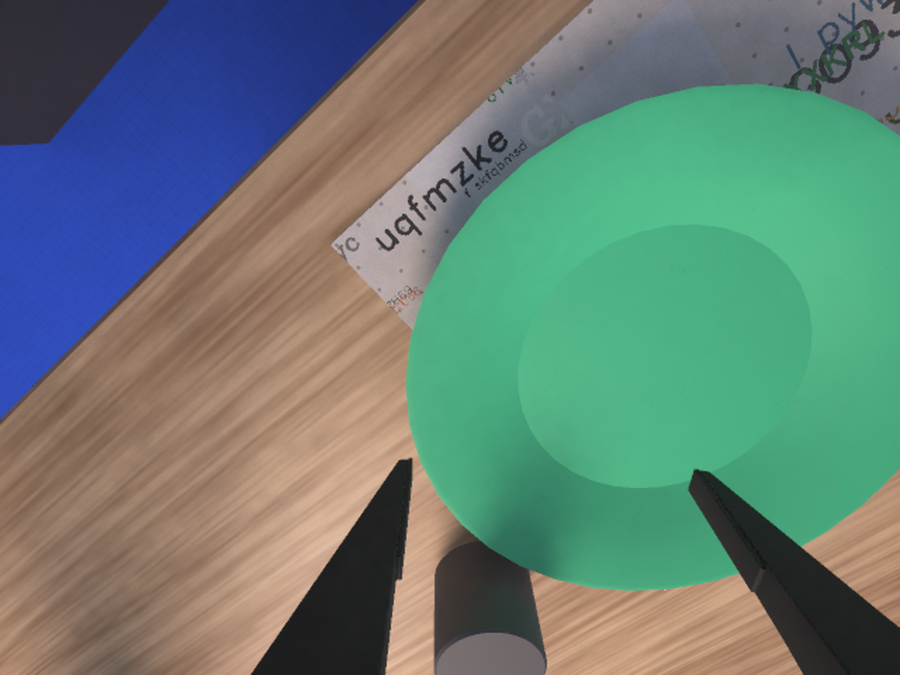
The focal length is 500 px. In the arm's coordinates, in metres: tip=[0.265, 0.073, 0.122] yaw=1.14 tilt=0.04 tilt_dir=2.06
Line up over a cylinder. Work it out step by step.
Cylinder: pixel (485, 616)
Where the gripper would land: (516, 362)
Offset right in the picture ≈ -0.008 m
Offset up in the picture ≈ -0.102 m
Picture right, in the arm's axes = (cos(yaw), sin(yaw)) = (cos(1.14), sin(1.14)) = (0.418, 0.909)
Picture up, in the arm's axes = (-sin(yaw), cos(yaw)) = (-0.909, 0.418)
Move = offset right · picture right + offset up · picture up = -0.008 · (0.418, 0.909) + (-0.102) · (-0.909, 0.418) = (0.089, -0.050) m
New position = tip + move = (0.265, 0.073) + (0.089, -0.050) = (0.354, 0.023) m
Length of the move = √(0.089² + (-0.050)²) = 0.102 m
Lined up to begin with (within 0.02 m)? 0.102 ≥ 0.02, so no
